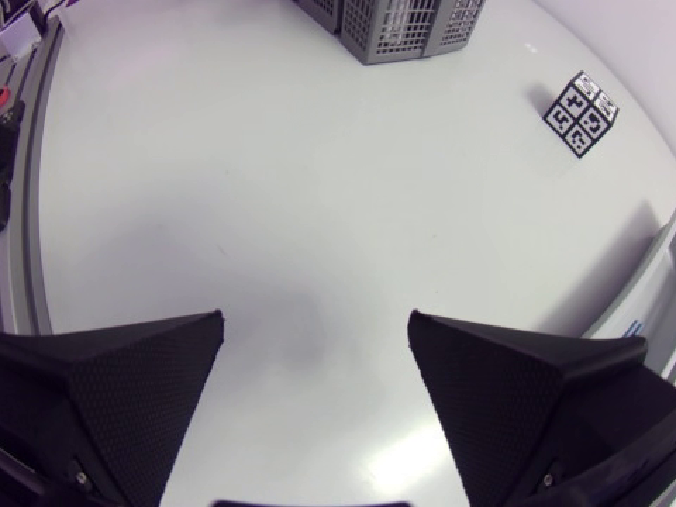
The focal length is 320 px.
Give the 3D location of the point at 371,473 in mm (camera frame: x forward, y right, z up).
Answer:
(152, 21, -127)

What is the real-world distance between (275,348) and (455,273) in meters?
0.12

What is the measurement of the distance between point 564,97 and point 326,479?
14.51 inches

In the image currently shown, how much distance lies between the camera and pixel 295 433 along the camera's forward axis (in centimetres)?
15.7

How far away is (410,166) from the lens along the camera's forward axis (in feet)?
0.73

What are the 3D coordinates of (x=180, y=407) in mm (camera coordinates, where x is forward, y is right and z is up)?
(74, -43, -44)

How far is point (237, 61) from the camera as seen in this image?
0.817ft

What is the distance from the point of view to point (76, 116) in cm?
21.6

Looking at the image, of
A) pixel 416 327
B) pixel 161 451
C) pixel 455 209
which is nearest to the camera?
pixel 161 451

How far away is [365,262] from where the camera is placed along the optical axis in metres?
0.19

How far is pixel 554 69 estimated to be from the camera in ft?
1.04

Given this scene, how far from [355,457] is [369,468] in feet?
0.04

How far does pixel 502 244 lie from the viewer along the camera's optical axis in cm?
20.9

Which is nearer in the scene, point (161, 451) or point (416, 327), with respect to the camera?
point (161, 451)

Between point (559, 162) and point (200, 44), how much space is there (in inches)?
14.97

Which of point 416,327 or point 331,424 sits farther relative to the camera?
point 331,424

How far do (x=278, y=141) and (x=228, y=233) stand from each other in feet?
0.26

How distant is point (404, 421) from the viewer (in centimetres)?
16.4

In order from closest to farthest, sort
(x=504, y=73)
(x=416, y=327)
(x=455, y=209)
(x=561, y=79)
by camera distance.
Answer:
1. (x=416, y=327)
2. (x=455, y=209)
3. (x=504, y=73)
4. (x=561, y=79)

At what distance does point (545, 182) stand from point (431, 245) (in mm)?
139

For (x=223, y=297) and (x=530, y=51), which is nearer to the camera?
(x=223, y=297)

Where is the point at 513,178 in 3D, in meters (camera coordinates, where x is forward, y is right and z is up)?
(0.231, 0.146, 0.060)

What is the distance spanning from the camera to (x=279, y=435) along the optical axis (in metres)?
0.15
